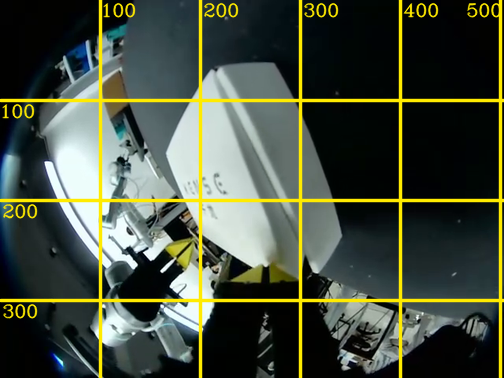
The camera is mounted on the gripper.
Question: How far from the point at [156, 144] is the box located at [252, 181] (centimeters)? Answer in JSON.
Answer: {"value_cm": 48.8}

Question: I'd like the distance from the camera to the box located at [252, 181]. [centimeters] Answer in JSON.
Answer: {"value_cm": 7.7}

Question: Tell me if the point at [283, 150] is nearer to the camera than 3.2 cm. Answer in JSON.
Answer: {"value": false}

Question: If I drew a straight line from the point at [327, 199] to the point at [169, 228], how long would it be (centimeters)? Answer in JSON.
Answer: {"value_cm": 202.3}

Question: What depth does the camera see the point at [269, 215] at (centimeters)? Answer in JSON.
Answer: {"value_cm": 8.6}

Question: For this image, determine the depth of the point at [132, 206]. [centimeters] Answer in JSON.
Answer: {"value_cm": 130.1}

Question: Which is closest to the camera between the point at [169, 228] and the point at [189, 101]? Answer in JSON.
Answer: {"value": "point at [189, 101]"}

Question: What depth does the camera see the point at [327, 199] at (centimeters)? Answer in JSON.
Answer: {"value_cm": 10.6}

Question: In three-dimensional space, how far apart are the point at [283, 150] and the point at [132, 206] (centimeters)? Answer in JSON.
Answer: {"value_cm": 182.0}

